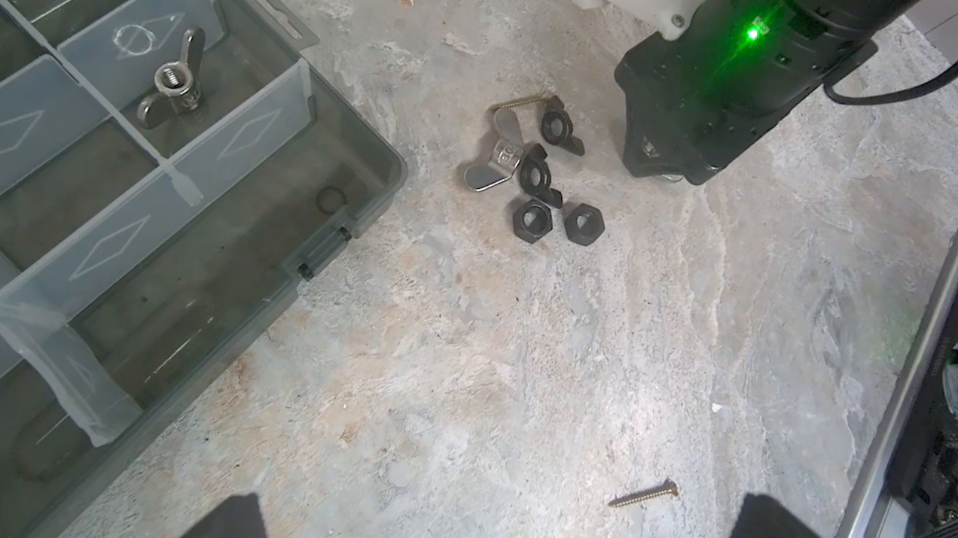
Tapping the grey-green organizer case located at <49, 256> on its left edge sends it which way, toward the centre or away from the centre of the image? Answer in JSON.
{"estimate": "toward the centre"}
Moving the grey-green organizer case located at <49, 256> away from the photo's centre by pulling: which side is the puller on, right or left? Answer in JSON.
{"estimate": "left"}
